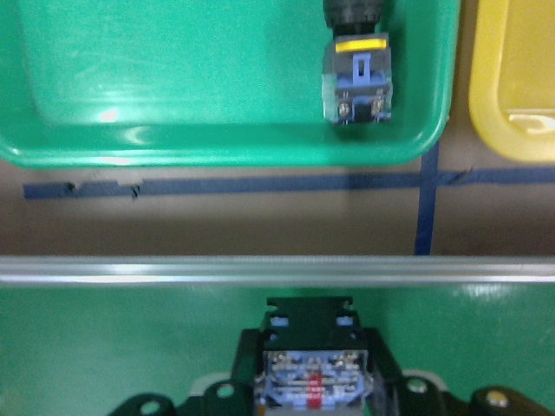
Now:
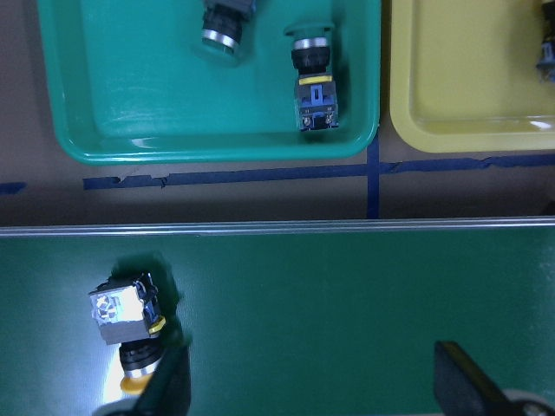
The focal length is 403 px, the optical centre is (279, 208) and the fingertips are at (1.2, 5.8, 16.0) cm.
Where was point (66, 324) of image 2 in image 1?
out of view
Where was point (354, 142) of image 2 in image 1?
[411, 142]
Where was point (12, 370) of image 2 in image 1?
out of view
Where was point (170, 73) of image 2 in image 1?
[142, 32]
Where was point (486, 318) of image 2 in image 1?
out of view
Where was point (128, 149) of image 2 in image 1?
[84, 144]
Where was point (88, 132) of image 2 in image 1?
[25, 118]
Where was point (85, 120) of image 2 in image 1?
[19, 100]
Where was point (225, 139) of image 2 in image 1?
[221, 132]
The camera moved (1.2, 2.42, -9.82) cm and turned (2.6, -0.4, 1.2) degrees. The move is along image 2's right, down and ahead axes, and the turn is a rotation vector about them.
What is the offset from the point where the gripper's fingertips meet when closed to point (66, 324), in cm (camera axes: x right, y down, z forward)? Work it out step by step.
Match in image 1: out of view, so can't triangulate
Estimated depth ≈ 29.8 cm
Right of the camera = (x - centre x) × depth / focal length = (66 - 279) × 29.8 / 403 = -15.8 cm
Down from the camera = (y - centre y) × depth / focal length = (324 - 208) × 29.8 / 403 = 8.6 cm
From the fingertips = (right, down, depth) - fingertips = (-15.8, 8.6, 29.8) - (1.2, 5.8, 16.0) = (-17.0, 2.8, 13.8) cm
Would the fingertips close on that exact spot? no
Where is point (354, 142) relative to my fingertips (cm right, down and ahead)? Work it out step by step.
Match in image 1: (411, 142)
Lens distortion: small
Without the rotation = (411, 142) rotated by (-2.6, 0.4, -1.2) degrees = (412, 158)
Parallax in x = 412 - 354 = 58 px
Pixels from centre = 412 - 279 = 133 px
Depth = (focal length × move right - pixels from centre × move ahead) / parallax = (403 × 1.2 - 133 × (-9.82)) / 58 = (483.6 - (-1306.06)) / 58 = 1789.66 / 58 = 30.9 cm
Right of the camera = (x - centre x) × depth / focal length = (354 - 279) × 30.9 / 403 = 5.8 cm
Down from the camera = (y - centre y) × depth / focal length = (142 - 208) × 30.9 / 403 = -5.1 cm
From the fingertips = (right, down, depth) - fingertips = (5.8, -5.1, 30.9) - (1.2, 5.8, 16.0) = (4.6, -10.9, 14.9) cm
Would the fingertips close on that exact spot? no
